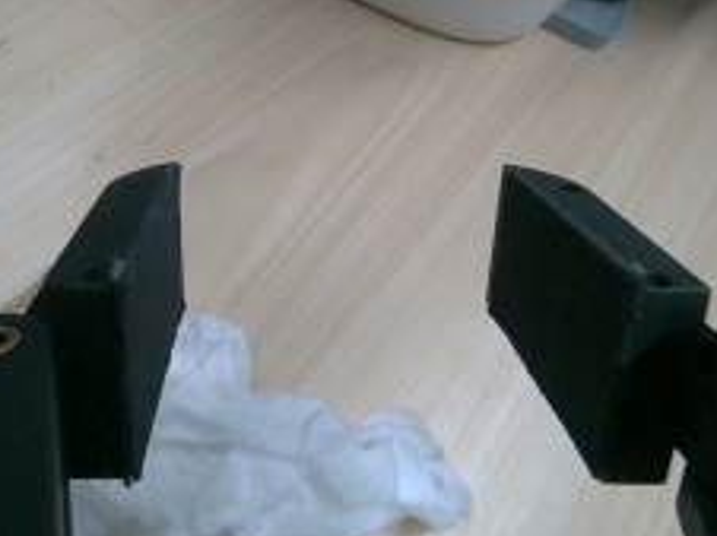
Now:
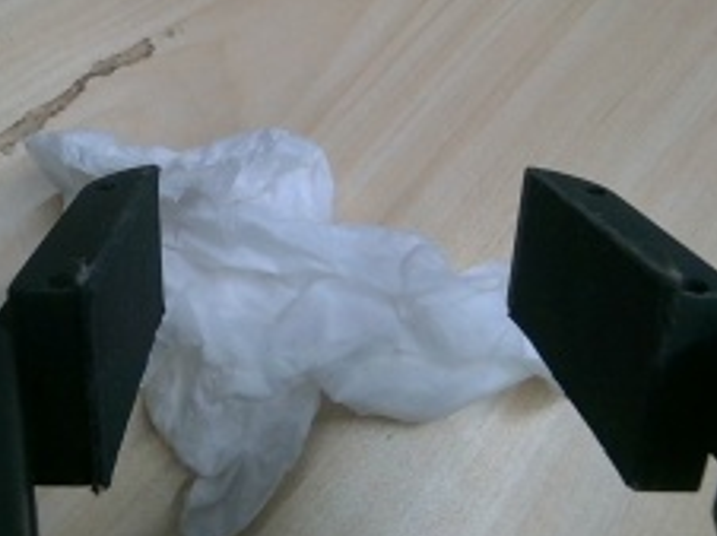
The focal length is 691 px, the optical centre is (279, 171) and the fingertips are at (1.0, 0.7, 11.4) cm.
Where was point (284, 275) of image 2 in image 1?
[208, 445]
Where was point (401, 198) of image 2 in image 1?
[310, 360]
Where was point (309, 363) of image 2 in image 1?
[224, 522]
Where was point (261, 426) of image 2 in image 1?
out of view
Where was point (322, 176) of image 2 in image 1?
[241, 352]
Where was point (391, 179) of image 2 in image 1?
[302, 343]
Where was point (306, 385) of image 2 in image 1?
out of view
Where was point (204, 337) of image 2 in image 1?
[142, 505]
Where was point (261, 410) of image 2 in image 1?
out of view
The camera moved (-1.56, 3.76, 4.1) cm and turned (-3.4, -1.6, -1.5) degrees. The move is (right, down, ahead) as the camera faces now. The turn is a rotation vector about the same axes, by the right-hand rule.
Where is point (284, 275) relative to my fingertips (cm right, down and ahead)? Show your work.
Same point in image 1: (208, 445)
Lens distortion: small
Without the rotation = (208, 445) rotated by (3.4, 1.6, 1.5) degrees = (222, 396)
Shift in y = 396 - 275 = 121 px
Pixels from centre = 396 - 171 = 225 px
Depth = (focal length × move down - pixels from centre × move ahead) / shift = (691 × 3.76 - 225 × 4.1) / 121 = (2598.16 - 922.5) / 121 = 1675.66 / 121 = 13.8 cm
Right of the camera = (x - centre x) × depth / focal length = (284 - 279) × 13.8 / 691 = 0.1 cm
Down from the camera = (y - centre y) × depth / focal length = (275 - 171) × 13.8 / 691 = 2.1 cm
Offset = (right, down, depth) - fingertips = (0.1, 2.1, 13.8) - (1.0, 0.7, 11.4) = (-0.9, 1.4, 2.4) cm
Would closing now pinch that exact spot? no
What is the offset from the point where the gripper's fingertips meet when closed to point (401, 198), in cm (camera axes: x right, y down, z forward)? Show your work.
Same point in image 1: (310, 360)
Lens distortion: small
Without the rotation = (310, 360) rotated by (3.4, 1.6, 1.5) degrees = (324, 318)
Shift in y = 318 - 198 = 120 px
Pixels from centre = 318 - 171 = 147 px
Depth = (focal length × move down - pixels from centre × move ahead) / shift = (691 × 3.76 - 147 × 4.1) / 120 = (2598.16 - 602.7) / 120 = 1995.46 / 120 = 16.6 cm
Right of the camera = (x - centre x) × depth / focal length = (401 - 279) × 16.6 / 691 = 2.9 cm
Down from the camera = (y - centre y) × depth / focal length = (198 - 171) × 16.6 / 691 = 0.6 cm
Offset = (right, down, depth) - fingertips = (2.9, 0.6, 16.6) - (1.0, 0.7, 11.4) = (1.9, -0.1, 5.2) cm
Would closing now pinch that exact spot? no
